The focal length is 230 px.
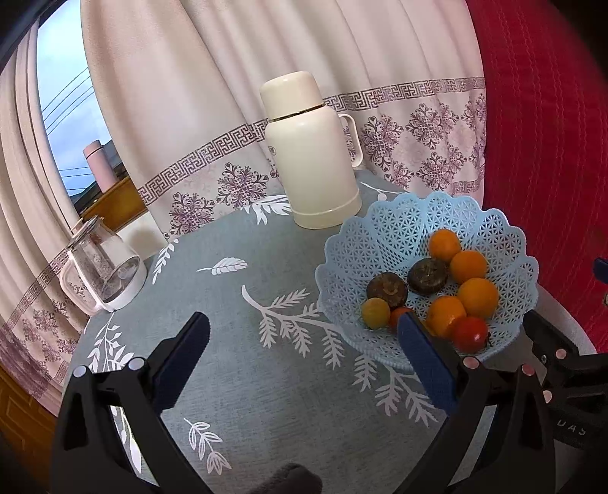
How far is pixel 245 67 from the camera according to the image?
16.68 inches

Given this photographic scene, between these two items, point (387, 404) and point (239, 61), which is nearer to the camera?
point (387, 404)

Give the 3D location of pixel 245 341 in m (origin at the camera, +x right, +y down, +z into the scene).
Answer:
(-0.064, 0.104, 0.244)

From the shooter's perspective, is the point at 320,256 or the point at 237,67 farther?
the point at 237,67

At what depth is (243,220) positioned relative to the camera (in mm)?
480

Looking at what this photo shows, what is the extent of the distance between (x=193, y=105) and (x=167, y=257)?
361 mm

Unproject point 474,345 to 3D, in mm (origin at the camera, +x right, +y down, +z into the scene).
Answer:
(121, 68, 120)

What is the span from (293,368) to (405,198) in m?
0.228

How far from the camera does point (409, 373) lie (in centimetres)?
16.0

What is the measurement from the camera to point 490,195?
0.753 metres

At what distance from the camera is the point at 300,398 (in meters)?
0.174

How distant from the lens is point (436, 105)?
51.8cm

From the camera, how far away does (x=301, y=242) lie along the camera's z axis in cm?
36.0

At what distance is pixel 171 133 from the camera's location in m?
0.446

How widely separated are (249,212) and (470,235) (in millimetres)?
416

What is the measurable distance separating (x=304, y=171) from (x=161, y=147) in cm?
38.8

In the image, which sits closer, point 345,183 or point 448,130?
point 345,183

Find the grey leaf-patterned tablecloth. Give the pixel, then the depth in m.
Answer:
(243,304), 0.290 m

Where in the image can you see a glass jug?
[101,266]
